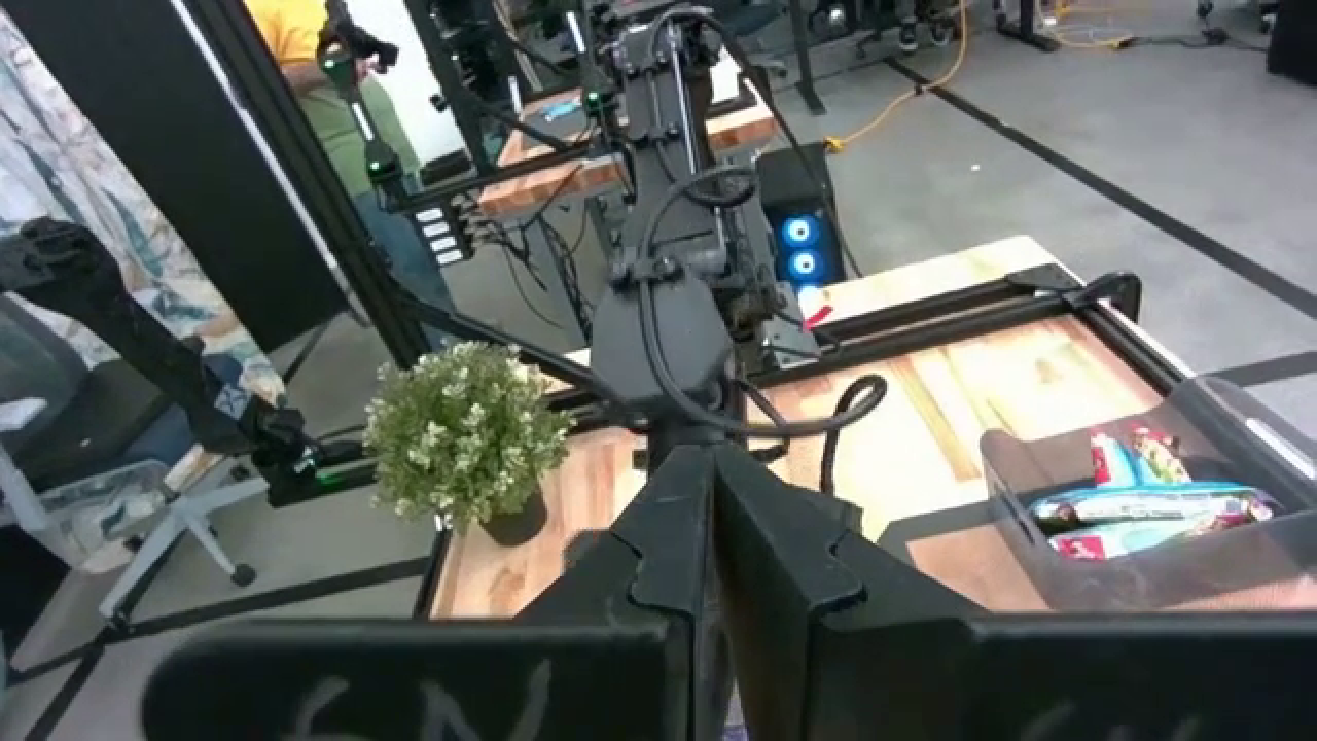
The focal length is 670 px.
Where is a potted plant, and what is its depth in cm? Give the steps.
Pixel: (464, 439)
Edge pixels: (369, 407), (559, 461)
Size in pixels = sqrt((559 - 369)**2 + (461 - 407)**2) = 198 px
Actual size ~ 17.8 cm
Distance = focal length * actual size / size in pixels = 670 * 17.8 / 198 = 60.2 cm
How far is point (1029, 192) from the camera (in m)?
2.631
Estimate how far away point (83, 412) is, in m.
1.910
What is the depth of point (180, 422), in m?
1.884
